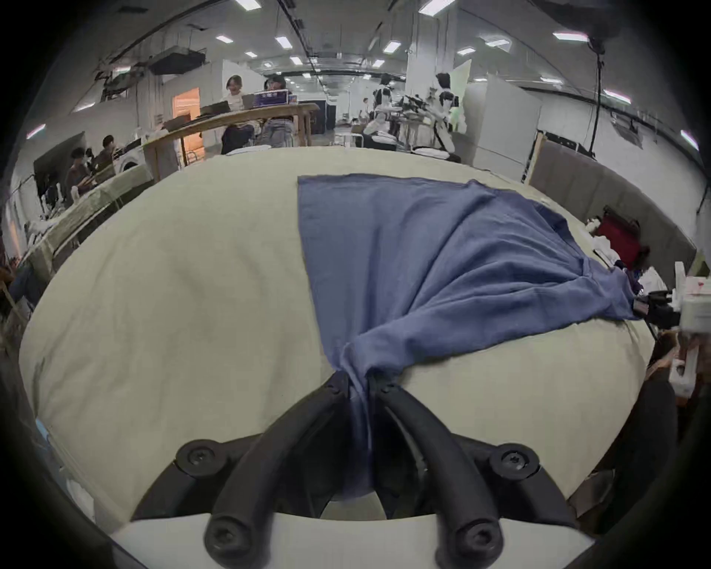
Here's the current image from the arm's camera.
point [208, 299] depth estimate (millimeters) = 159
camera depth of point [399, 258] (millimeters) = 201
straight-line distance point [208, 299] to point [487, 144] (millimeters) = 3557
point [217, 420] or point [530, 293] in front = point [217, 420]
